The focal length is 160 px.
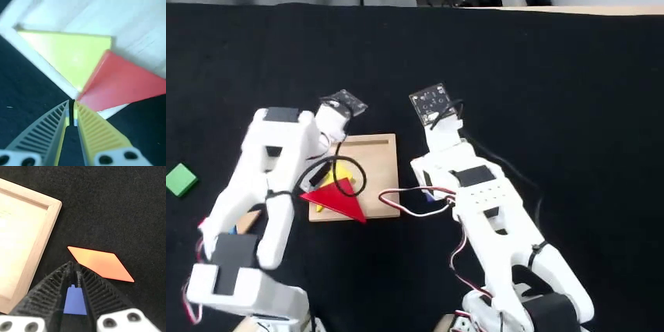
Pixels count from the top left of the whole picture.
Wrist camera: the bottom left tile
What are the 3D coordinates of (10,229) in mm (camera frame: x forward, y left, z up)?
(164, 75, 20)

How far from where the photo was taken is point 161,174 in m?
0.18

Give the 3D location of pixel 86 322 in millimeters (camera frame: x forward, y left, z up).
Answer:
(159, -3, -73)

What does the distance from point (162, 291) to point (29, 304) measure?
0.451 feet

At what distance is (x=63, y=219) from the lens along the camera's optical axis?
0.17 m

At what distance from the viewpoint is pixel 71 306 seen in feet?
0.52

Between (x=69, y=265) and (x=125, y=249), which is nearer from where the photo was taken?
(x=69, y=265)

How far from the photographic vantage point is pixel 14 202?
0.545 feet

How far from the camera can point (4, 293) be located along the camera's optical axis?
6.21 inches

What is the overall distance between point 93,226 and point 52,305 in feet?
0.34

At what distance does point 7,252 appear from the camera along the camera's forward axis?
0.16 metres

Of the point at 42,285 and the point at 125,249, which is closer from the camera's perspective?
the point at 42,285

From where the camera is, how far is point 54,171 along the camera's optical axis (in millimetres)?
172

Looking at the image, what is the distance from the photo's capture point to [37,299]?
0.298ft

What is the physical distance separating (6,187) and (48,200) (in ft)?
0.15

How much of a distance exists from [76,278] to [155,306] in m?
0.10
